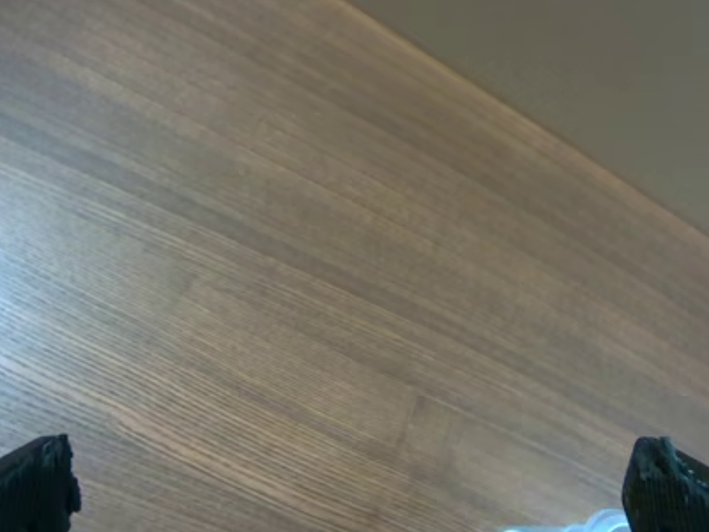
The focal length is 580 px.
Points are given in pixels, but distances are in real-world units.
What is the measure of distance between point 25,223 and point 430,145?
29.4cm

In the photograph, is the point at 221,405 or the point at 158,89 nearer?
the point at 221,405

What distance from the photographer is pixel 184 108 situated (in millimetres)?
394

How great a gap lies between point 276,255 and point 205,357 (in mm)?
82

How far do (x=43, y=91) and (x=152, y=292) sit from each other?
0.15 metres

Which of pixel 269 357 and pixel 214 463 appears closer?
pixel 214 463

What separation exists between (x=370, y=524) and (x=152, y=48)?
347mm

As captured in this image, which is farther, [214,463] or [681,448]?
[681,448]

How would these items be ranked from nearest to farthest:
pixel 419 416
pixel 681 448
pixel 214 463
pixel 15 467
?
pixel 15 467 → pixel 214 463 → pixel 419 416 → pixel 681 448

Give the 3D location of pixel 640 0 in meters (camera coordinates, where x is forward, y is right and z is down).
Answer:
(0.398, 0.201, -0.186)

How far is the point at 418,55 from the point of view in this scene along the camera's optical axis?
1.624ft

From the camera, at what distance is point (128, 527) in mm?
295

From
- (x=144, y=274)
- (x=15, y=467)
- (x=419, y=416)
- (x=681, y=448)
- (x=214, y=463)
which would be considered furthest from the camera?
(x=681, y=448)

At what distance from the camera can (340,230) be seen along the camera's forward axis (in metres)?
0.40

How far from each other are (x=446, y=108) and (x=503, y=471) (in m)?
0.29

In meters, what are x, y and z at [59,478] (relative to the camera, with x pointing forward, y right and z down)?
(0.092, -0.048, 0.034)

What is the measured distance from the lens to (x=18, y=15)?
0.37 m

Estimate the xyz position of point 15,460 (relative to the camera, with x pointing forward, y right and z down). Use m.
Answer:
(0.081, -0.049, 0.028)

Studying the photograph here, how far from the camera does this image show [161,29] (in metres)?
0.41

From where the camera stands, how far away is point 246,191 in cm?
38.9

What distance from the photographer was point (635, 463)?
94mm

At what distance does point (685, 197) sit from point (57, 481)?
57.1 centimetres

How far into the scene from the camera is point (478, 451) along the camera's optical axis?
0.38m
